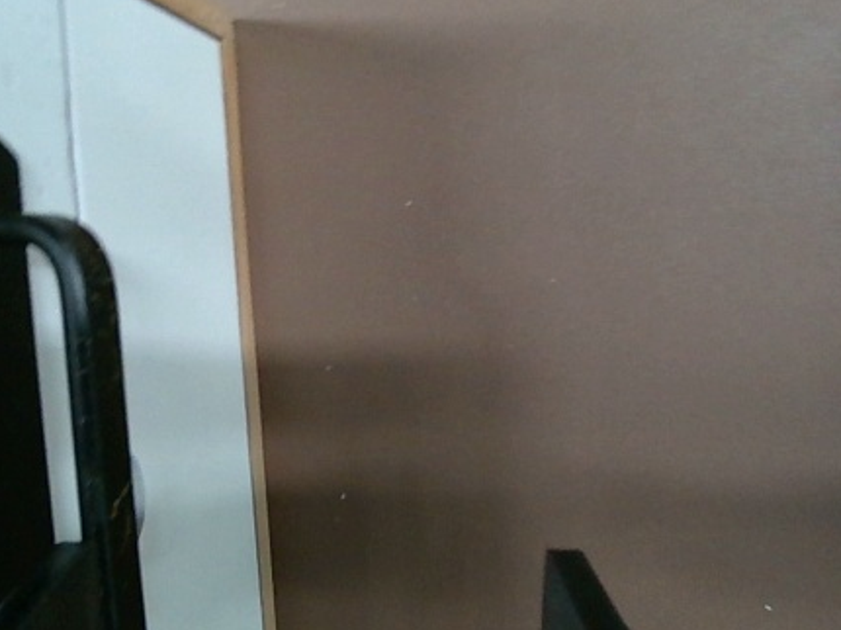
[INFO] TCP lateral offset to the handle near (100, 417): 4.9 cm left
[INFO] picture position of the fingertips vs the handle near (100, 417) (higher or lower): Lower
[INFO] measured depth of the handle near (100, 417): 16.6 cm
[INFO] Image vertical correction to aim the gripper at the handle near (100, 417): Up
